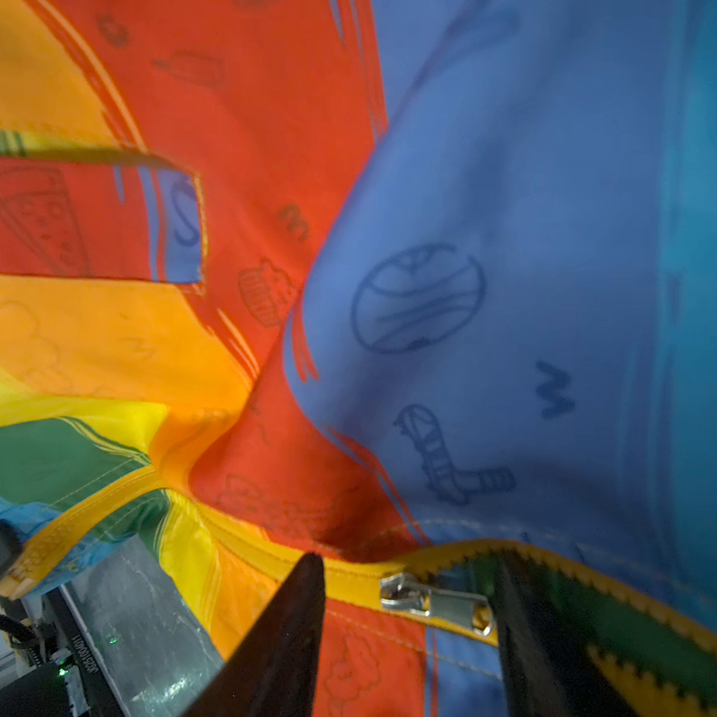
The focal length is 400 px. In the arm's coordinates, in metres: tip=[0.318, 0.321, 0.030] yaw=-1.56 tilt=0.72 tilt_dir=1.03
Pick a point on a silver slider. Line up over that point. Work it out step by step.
Silver slider: pixel (434, 601)
Where the gripper would land: (413, 565)
Offset right in the image ≈ 0.007 m
Offset up in the image ≈ -0.005 m
Image right, in the arm's axes = (cos(yaw), sin(yaw)) = (cos(-1.56), sin(-1.56)) = (0.011, -1.000)
Image up, in the arm's axes = (-sin(yaw), cos(yaw)) = (1.000, 0.011)
Move = offset right * image right + offset up * image up = 0.007 * (0.011, -1.000) + (-0.005) * (1.000, 0.011) = (-0.005, -0.007) m
Goal = tip + move = (0.318, 0.321) + (-0.005, -0.007) = (0.313, 0.314) m
Distance to move = sqrt((-0.005)^2 + (-0.007)^2) = 0.009 m
Already lined up (within 0.02 m)? 0.009 < 0.02, so yes
